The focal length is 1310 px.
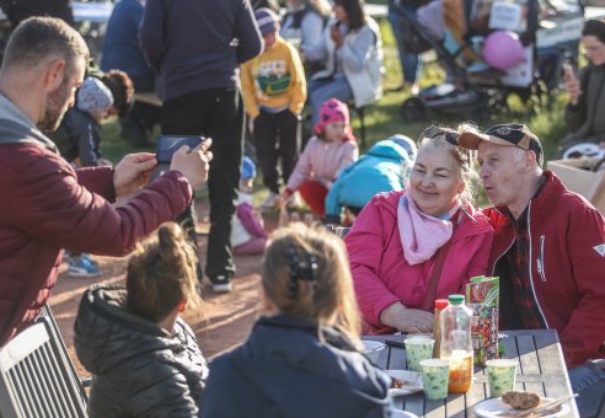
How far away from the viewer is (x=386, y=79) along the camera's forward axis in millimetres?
16032

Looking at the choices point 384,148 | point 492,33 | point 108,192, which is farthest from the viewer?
point 492,33

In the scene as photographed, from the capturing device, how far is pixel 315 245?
3074mm

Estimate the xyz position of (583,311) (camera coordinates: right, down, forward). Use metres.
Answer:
(0.97, 0.35, 4.50)

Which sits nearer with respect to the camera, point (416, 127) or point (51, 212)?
point (51, 212)

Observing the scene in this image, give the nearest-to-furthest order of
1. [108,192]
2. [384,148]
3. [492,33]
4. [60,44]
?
[60,44] < [108,192] < [384,148] < [492,33]

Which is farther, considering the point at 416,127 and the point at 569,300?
the point at 416,127

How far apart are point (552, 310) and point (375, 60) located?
718cm

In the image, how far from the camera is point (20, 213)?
350 centimetres

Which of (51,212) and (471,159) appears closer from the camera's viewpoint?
(51,212)

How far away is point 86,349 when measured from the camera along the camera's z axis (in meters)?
3.61

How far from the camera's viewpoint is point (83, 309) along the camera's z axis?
3.64 m

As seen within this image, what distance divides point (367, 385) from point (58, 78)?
49.0 inches

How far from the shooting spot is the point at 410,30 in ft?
44.0

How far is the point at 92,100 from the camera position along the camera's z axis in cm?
801

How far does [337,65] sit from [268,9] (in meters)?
1.34

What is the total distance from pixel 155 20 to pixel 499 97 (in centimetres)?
618

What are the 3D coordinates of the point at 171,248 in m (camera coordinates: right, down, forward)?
(-0.36, 0.11, 3.62)

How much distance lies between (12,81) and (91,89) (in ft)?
14.7

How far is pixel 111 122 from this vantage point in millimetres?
13980

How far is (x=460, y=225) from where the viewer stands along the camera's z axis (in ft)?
15.7

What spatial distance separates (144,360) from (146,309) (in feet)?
0.52

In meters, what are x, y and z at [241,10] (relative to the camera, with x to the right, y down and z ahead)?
(-0.36, -1.17, 7.75)
